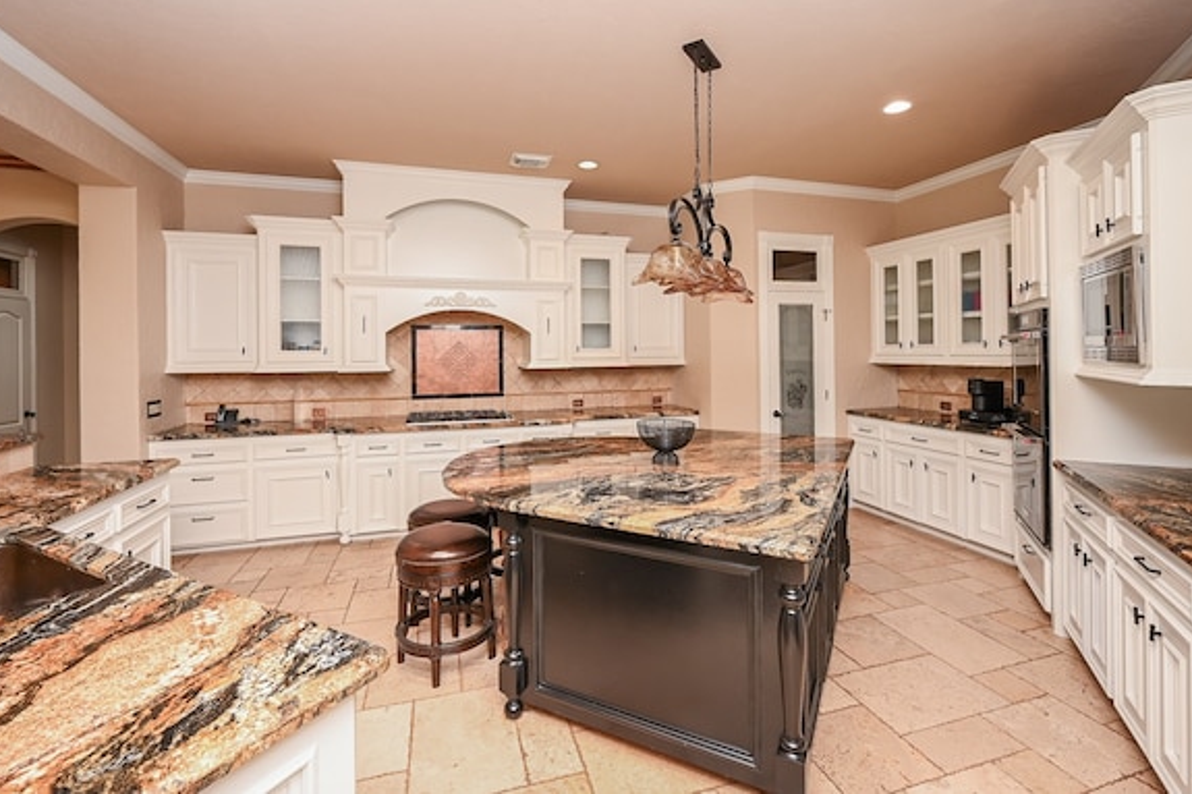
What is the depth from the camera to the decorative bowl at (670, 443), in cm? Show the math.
Edge pixels: (637, 430), (696, 430)
True span parallel to the image plane ≈ 28.3 cm
Apparent span = 696 − 637 = 59 px
Focal length ≈ 580 px
Depth = focal length × true span ÷ apparent span = 580 × 28.3 ÷ 59 = 278.2 cm
